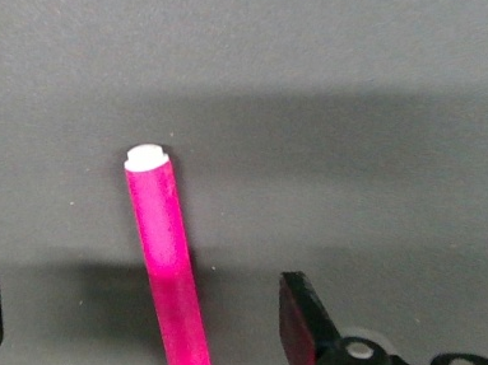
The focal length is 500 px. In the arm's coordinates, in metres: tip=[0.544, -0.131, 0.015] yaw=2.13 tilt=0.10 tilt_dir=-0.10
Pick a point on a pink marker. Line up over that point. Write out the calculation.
Pink marker: at (170, 282)
Where the gripper would land: (148, 279)
Gap right in the picture: about 0.010 m
Gap up in the picture: about 0.006 m
Picture right, in the arm's axes = (cos(yaw), sin(yaw)) = (cos(2.13), sin(2.13)) = (-0.531, 0.848)
Picture up, in the arm's axes = (-sin(yaw), cos(yaw)) = (-0.848, -0.531)
Move = gap right * picture right + gap up * picture up = 0.010 * (-0.531, 0.848) + 0.006 * (-0.848, -0.531) = (-0.010, 0.005) m
New position = tip + move = (0.544, -0.131) + (-0.010, 0.005) = (0.534, -0.126) m
Length of the move = sqrt((-0.010)^2 + 0.005^2) = 0.011 m
Lined up before the move (within 0.02 m)? 0.011 < 0.02, so yes
